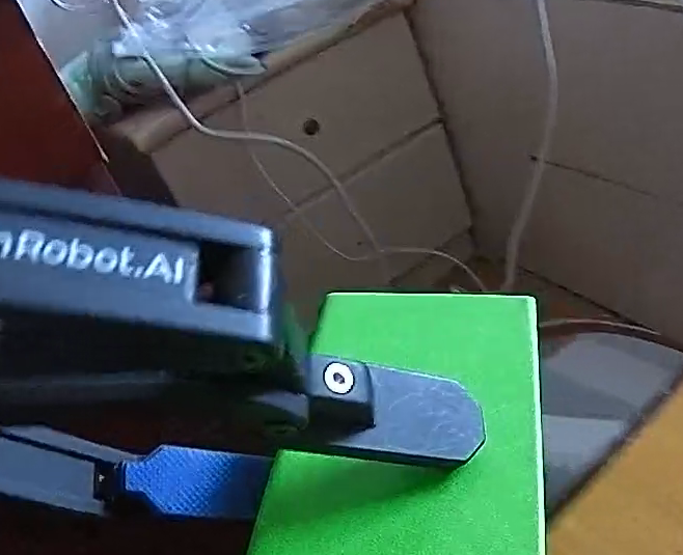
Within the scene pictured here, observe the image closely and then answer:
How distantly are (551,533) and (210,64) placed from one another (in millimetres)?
589

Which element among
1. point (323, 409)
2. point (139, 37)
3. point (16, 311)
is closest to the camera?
point (16, 311)

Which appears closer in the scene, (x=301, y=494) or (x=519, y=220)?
(x=301, y=494)

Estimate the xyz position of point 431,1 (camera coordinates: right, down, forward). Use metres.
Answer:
(0.092, -0.302, 0.799)

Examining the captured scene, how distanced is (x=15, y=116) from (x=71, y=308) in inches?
15.04

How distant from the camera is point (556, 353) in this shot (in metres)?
0.812

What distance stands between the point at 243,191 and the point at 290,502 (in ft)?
2.216

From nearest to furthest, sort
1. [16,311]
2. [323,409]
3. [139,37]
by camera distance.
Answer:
[16,311] → [323,409] → [139,37]

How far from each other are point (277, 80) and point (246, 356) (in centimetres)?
70.2

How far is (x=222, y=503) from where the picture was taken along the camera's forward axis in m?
0.184

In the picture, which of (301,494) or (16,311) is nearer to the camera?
(16,311)

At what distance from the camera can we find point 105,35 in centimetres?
69.4

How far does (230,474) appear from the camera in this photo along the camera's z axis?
187mm

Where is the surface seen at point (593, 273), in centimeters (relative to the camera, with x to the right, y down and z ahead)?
(28.0, -1.0, 83.8)

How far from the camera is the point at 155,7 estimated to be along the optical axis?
66.9cm

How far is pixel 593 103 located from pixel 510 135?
0.456 ft

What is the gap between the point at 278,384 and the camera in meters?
0.127

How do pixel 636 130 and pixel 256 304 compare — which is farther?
pixel 636 130

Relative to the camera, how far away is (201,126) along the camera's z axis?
730 millimetres

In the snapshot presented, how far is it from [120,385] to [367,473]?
0.053 m

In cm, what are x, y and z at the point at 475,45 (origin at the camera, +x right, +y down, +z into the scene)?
(13.7, -25.0, 78.8)

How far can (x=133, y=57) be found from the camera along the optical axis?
2.174ft

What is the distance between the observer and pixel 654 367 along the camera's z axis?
2.420 ft
